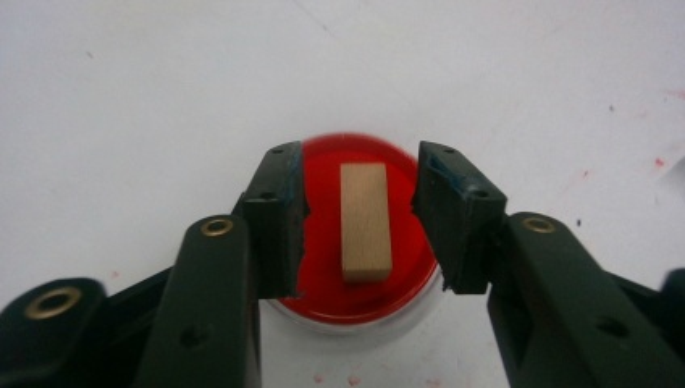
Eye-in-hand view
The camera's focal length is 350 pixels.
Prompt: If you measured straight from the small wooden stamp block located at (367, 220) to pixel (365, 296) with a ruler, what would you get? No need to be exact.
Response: 0.03 m

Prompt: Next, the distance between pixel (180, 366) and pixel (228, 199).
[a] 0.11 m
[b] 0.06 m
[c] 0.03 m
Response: a

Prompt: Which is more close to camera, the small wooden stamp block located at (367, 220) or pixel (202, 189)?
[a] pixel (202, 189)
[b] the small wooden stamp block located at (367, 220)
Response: b

